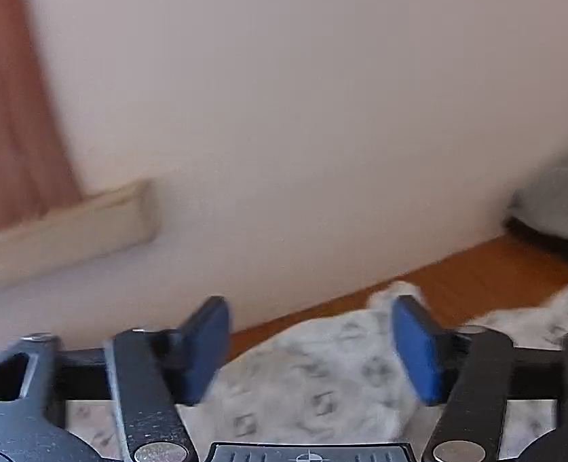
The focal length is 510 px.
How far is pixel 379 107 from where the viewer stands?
30.4 cm

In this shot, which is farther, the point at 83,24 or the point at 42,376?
the point at 83,24

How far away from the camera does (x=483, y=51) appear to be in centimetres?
30.6

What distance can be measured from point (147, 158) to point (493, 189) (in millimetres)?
232

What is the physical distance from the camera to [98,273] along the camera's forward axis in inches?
11.90

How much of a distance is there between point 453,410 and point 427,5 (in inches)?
11.39

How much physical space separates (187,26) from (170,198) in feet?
0.332

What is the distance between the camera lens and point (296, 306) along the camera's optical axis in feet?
1.089

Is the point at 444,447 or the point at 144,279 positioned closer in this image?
the point at 444,447

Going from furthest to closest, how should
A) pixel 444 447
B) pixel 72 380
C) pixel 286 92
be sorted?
pixel 286 92, pixel 72 380, pixel 444 447

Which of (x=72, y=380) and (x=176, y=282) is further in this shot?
(x=176, y=282)

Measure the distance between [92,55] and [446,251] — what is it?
26.2 cm

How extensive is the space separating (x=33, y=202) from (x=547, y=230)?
1.030 feet

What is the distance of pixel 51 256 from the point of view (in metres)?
0.266

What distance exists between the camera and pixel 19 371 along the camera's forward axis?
7.9 centimetres

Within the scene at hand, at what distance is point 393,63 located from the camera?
29.8cm

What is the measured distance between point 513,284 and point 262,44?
208 millimetres

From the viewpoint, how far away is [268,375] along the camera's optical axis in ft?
0.771

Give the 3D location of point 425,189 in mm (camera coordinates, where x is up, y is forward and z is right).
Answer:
(27, 324, 93)

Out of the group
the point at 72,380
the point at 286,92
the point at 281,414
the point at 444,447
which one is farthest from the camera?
the point at 286,92

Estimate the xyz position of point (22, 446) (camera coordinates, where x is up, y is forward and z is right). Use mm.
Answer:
(-29, 56, -35)

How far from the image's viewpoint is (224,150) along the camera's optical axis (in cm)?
29.5

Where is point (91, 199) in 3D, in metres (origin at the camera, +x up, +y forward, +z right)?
(0.017, 0.280, -0.112)
